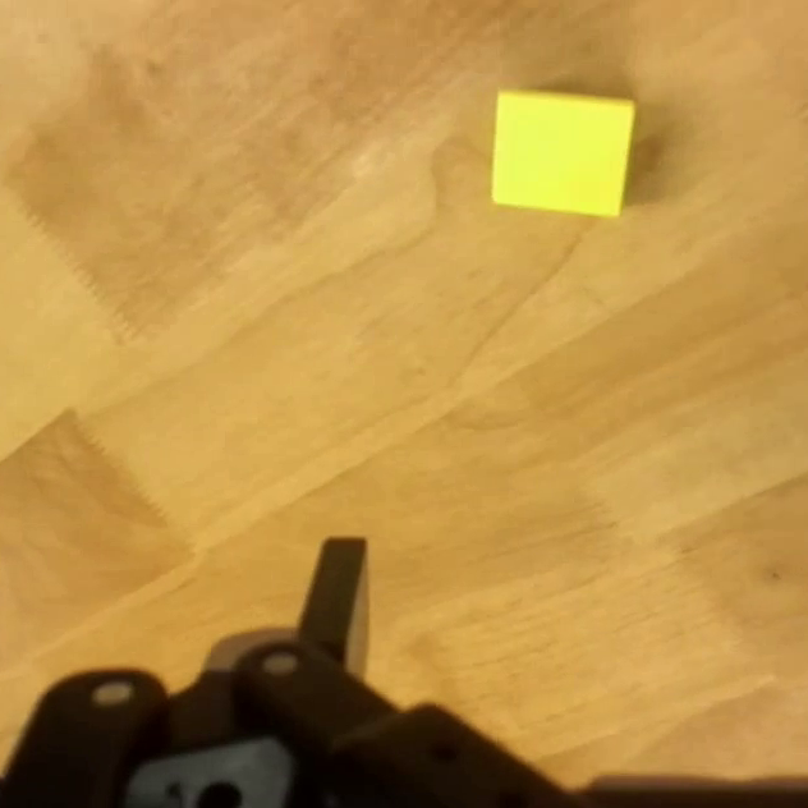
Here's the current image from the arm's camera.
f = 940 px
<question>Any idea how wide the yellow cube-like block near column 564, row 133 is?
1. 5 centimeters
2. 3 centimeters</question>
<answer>2. 3 centimeters</answer>
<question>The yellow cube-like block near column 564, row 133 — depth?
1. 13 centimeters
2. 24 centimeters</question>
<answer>2. 24 centimeters</answer>
